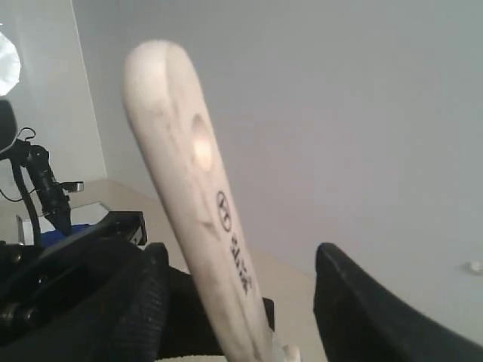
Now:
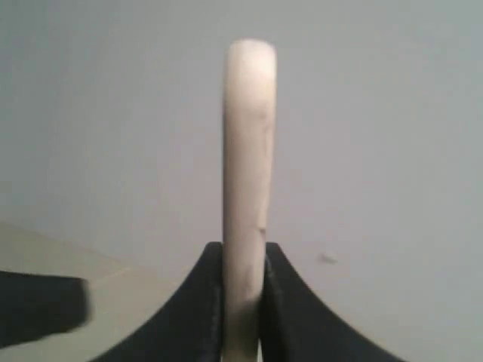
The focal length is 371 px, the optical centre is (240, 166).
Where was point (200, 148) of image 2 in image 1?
[336, 136]
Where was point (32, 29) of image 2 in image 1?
[184, 19]
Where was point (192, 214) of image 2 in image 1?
[321, 203]
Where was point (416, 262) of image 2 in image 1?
out of view
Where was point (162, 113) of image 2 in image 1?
[299, 99]
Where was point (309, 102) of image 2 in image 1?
[479, 90]
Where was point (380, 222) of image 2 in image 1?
out of view
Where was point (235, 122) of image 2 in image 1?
moved
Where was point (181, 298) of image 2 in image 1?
on the gripper
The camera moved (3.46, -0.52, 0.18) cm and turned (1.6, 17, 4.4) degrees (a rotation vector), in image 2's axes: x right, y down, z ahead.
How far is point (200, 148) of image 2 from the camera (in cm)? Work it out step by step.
Same point in image 1: (336, 136)
Lens distortion: small
Without the rotation = (336, 136) rotated by (-1.6, -17, -4.4) degrees = (222, 144)
Disparity in x = 222 − 200 = 22 px
Pixels from centre = 222 − 240 = -18 px
Depth = (focal length × move right − pixels from centre × move ahead) ÷ disparity = (371 × 3.46 − (-18) × 0.18) ÷ 22 = (1283.66 − (-3.24)) ÷ 22 = 1286.9 ÷ 22 = 58.5 cm
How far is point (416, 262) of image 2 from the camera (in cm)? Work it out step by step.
Same point in image 1: out of view, so can't triangulate
Depth by eye ≈ 41.9 cm
